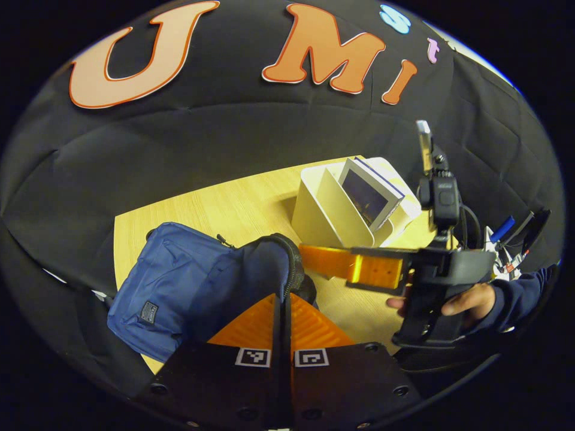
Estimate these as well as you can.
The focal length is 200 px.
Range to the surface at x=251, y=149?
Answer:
Approx. 548 millimeters
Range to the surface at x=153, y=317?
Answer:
Approx. 237 millimeters
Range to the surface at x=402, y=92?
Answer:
Approx. 533 millimeters
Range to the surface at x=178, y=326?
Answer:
Approx. 250 millimeters
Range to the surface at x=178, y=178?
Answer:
Approx. 488 millimeters
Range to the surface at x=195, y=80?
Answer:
Approx. 260 millimeters
